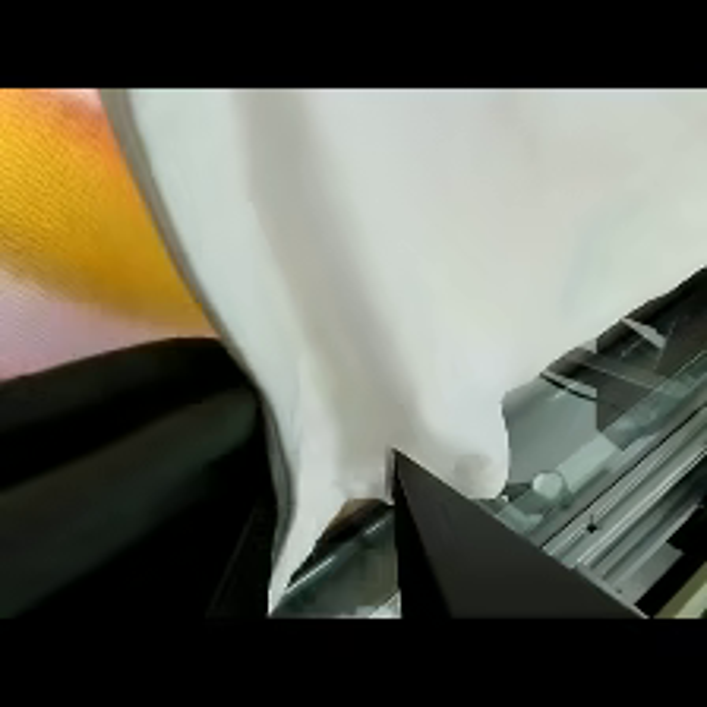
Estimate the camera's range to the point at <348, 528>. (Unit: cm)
30.9

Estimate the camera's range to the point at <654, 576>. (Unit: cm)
91.2

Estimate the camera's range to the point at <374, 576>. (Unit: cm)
31.5

